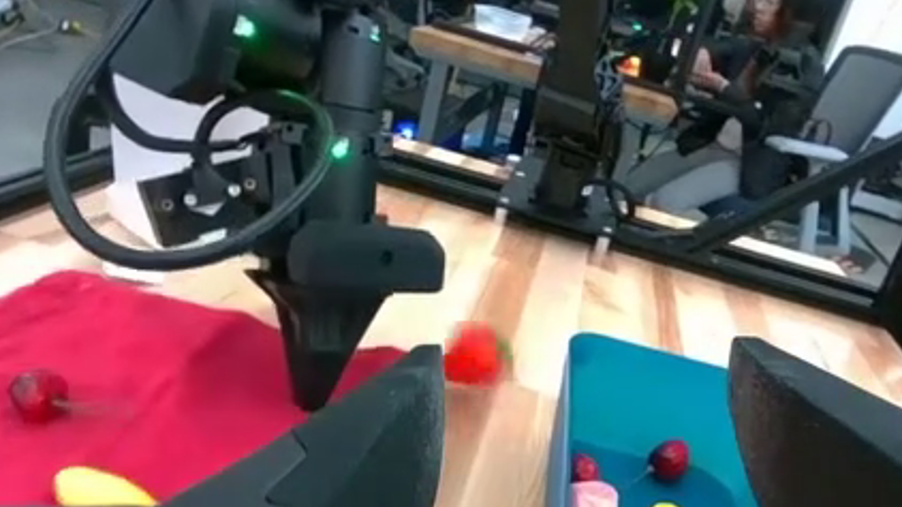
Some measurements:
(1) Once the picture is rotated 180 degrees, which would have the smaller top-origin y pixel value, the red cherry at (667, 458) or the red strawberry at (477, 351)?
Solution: The red cherry.
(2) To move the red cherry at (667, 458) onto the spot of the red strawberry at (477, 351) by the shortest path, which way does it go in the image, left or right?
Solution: Left.
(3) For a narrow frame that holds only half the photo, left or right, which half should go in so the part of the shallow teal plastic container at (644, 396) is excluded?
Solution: Left.
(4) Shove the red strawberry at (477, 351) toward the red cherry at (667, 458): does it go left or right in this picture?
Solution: Right.
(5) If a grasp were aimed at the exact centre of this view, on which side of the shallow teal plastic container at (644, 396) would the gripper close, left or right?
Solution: Left.
